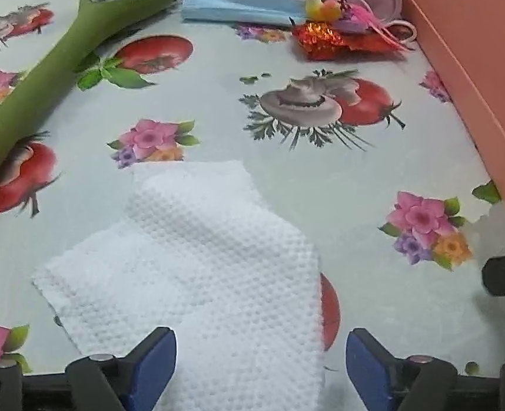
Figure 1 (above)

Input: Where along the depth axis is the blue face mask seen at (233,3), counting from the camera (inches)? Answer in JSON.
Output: {"result_in": 15.7}
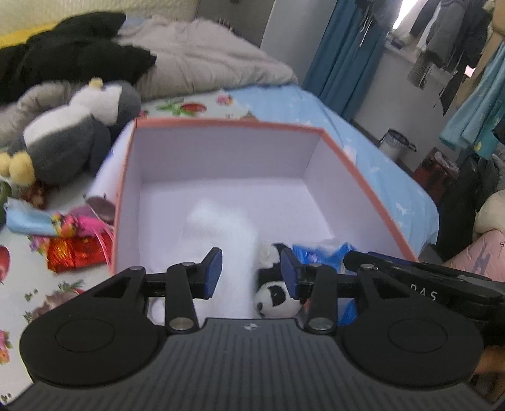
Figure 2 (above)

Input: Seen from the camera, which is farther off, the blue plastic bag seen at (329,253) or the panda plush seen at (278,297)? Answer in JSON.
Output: {"result": "blue plastic bag"}
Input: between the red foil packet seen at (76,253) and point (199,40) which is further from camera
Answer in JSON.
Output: {"result": "point (199,40)"}
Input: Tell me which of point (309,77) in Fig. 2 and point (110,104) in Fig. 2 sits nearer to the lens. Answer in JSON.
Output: {"result": "point (110,104) in Fig. 2"}
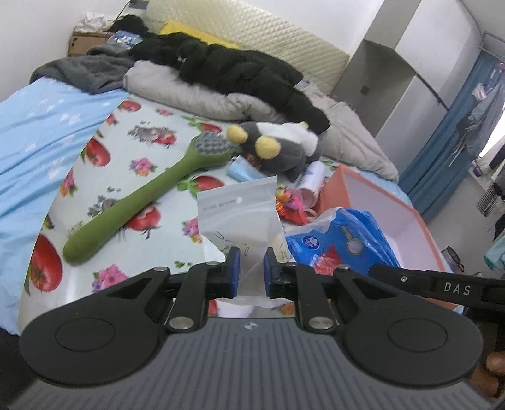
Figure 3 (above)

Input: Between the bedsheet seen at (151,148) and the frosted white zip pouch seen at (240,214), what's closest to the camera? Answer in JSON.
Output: {"result": "frosted white zip pouch"}
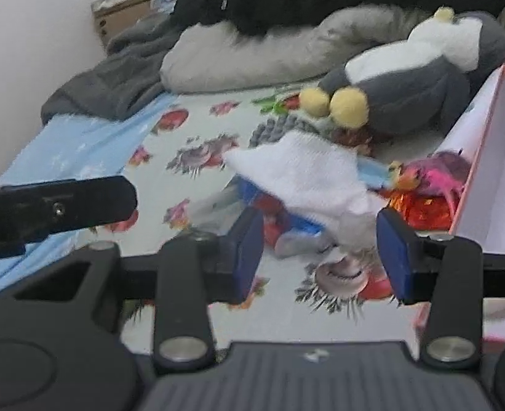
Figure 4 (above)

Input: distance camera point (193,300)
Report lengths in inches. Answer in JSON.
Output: {"result_in": 3.3}
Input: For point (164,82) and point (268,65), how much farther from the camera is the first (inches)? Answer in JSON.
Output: {"result_in": 5.5}
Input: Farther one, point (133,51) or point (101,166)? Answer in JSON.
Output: {"result": "point (133,51)"}
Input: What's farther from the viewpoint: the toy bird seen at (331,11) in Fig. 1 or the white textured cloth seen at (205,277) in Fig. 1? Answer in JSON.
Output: {"result": "toy bird"}
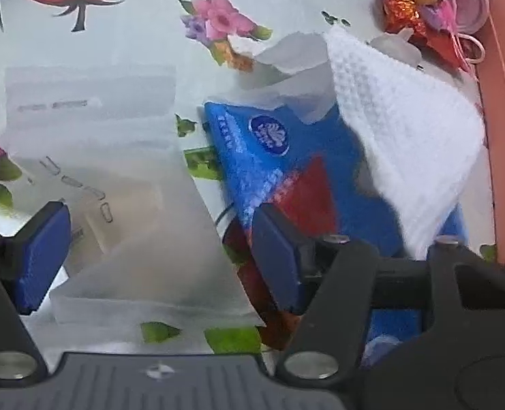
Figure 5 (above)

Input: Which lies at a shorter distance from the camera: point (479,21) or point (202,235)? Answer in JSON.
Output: {"result": "point (202,235)"}
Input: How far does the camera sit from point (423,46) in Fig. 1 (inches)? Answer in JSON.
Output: {"result_in": 15.5}
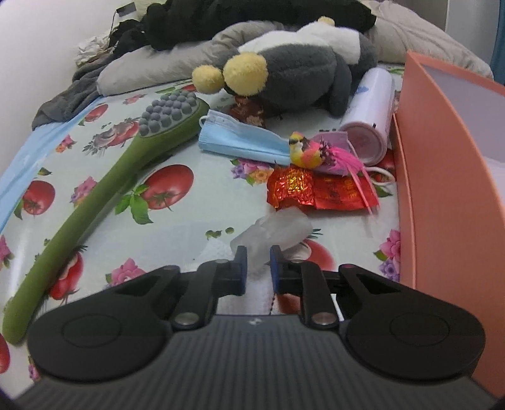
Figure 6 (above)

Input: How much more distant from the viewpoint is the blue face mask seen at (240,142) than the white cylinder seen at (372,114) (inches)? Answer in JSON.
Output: {"result_in": 1.8}
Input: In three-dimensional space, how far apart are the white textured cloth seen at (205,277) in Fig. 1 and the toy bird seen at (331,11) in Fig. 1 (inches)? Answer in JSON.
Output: {"result_in": 11.3}
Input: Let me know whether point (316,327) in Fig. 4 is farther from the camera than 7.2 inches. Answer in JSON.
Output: {"result": true}
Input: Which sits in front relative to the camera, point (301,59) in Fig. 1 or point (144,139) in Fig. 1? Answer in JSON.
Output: {"result": "point (144,139) in Fig. 1"}
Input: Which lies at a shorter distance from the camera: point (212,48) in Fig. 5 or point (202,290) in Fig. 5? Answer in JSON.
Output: {"result": "point (202,290) in Fig. 5"}
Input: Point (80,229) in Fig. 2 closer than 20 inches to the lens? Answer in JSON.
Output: {"result": true}
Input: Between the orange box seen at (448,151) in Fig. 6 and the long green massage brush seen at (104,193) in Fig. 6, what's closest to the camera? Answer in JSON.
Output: {"result": "orange box"}
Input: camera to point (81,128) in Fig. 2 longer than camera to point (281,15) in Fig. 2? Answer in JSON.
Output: {"result": false}
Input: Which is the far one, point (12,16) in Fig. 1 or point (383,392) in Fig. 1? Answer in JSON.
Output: {"result": "point (12,16) in Fig. 1"}
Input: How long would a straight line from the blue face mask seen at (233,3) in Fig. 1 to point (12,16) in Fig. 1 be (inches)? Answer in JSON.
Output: {"result_in": 10.4}
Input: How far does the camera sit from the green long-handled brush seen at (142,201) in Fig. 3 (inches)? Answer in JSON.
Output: {"result_in": 14.1}
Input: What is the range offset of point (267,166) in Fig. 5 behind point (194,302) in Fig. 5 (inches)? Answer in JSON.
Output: {"result_in": 1.4}
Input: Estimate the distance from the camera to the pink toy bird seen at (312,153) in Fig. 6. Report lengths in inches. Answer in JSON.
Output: {"result_in": 8.5}
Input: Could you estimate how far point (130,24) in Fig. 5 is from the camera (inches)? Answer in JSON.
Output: {"result_in": 9.2}
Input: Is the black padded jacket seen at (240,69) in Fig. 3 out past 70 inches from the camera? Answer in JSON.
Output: {"result": false}
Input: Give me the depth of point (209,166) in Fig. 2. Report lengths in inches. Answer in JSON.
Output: {"result_in": 14.9}
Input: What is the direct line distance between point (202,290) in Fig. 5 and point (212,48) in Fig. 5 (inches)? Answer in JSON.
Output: {"result_in": 5.3}
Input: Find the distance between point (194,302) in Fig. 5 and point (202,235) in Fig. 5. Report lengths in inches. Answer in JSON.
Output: {"result_in": 1.0}
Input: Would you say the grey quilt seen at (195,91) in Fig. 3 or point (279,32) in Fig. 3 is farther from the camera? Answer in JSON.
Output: {"result": "point (279,32) in Fig. 3"}
